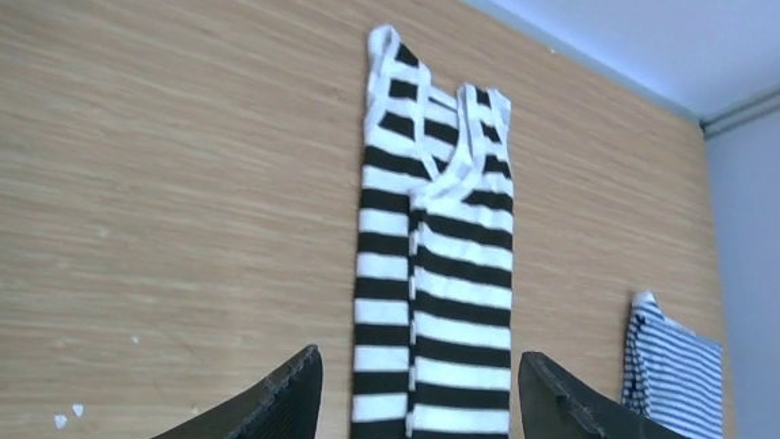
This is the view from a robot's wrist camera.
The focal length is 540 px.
**Question:** Measure how far the striped cloth near [430, 422] is from the gripper's fingertips.
**Answer:** around 0.307 m

